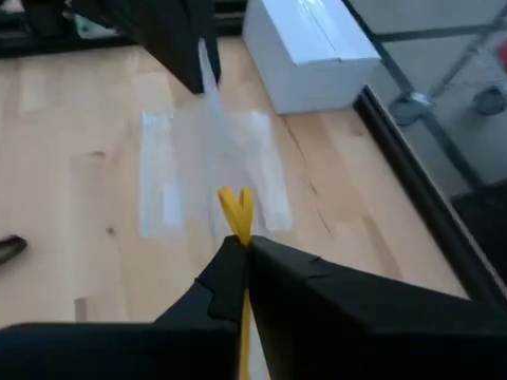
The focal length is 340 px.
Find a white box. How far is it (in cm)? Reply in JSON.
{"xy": [313, 48], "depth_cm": 37.4}
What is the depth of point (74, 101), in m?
0.41
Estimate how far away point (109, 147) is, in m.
0.38
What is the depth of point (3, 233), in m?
0.33
